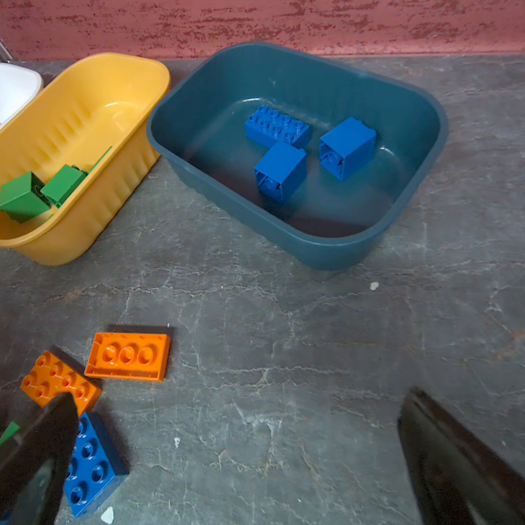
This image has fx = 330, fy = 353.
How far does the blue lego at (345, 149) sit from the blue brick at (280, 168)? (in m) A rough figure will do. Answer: 0.06 m
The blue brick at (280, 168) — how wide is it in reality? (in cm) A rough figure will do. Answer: 4 cm
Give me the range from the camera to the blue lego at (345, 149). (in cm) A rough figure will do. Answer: 29 cm
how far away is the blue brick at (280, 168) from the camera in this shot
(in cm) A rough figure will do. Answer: 30 cm
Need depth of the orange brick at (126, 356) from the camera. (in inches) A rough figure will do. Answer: 10 in
